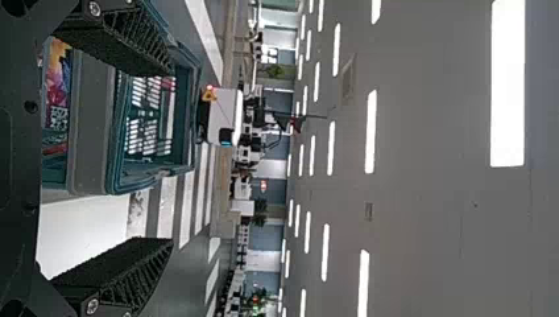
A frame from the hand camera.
The camera depth at the surface at <466, 57> is 2.41 m.
The surface at <489, 97> lies at roughly 2.12 m from the camera.
Seen from the camera, of the surface at <71, 186> and the surface at <438, 289> the further one is the surface at <438, 289>.
The depth of the surface at <346, 259> is 5.07 m.
The image puts the surface at <181, 204> at a depth of 3.84 m.
Along the camera's viewing axis, the surface at <255, 278> is 13.16 m out.
